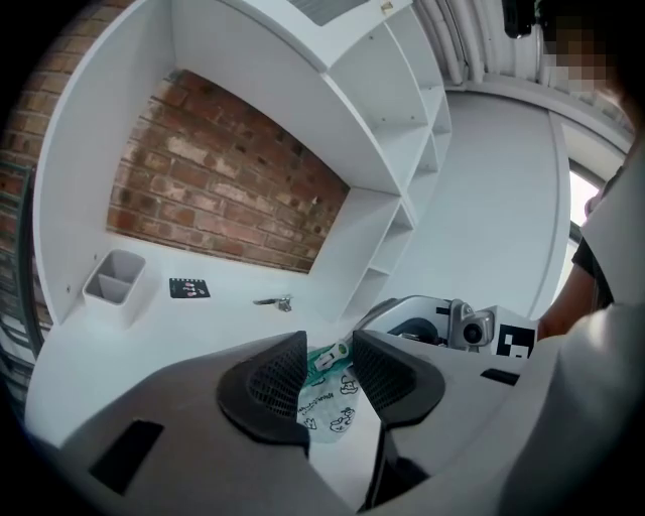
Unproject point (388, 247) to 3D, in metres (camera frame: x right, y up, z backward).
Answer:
(0.309, 0.042, -0.720)

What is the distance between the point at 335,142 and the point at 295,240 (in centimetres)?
41.2

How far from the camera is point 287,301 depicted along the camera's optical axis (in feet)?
1.626

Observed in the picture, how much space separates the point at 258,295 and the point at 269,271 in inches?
3.87

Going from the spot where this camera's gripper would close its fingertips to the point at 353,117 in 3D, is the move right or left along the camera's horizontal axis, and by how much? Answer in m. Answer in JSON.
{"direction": "right", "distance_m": 0.044}

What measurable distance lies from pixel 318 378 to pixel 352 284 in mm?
430

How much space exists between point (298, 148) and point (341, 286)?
1.700 ft

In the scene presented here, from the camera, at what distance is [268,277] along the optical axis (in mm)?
528

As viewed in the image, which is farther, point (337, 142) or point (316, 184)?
point (316, 184)

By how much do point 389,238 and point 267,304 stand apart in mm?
617

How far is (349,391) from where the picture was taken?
10.9cm

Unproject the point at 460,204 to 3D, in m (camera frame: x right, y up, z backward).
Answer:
(0.687, 0.266, -0.611)

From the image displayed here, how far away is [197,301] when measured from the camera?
297mm

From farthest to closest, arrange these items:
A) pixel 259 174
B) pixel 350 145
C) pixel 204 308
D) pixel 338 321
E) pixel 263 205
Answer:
pixel 338 321 → pixel 263 205 → pixel 259 174 → pixel 350 145 → pixel 204 308

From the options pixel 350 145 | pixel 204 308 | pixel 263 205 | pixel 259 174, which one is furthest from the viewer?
pixel 263 205

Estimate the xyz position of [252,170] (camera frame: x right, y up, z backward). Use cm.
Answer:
(-23.0, 26.8, -41.8)

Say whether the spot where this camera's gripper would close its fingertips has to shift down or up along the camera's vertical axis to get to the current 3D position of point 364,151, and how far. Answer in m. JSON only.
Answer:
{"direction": "up", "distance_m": 0.310}

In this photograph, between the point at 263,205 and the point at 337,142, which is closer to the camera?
the point at 337,142

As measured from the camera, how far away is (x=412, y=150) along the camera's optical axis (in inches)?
17.02

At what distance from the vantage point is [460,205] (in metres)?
0.610

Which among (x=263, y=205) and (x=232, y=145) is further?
(x=263, y=205)

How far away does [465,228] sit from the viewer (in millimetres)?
588

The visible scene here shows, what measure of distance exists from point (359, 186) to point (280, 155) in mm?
315

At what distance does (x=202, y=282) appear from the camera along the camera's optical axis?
1.168ft

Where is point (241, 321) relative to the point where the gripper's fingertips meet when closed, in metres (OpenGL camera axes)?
(-0.215, -0.109, -0.221)

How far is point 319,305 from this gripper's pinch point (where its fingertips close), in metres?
0.489

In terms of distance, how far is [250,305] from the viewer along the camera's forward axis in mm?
405
